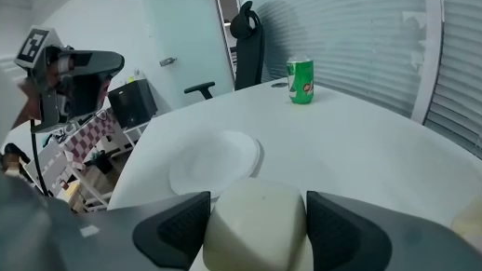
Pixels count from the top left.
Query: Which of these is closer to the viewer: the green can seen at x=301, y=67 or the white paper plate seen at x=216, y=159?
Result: white paper plate
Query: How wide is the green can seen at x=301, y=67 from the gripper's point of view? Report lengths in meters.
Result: 0.061
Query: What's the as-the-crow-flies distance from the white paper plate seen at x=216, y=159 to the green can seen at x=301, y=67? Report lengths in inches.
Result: 10.5
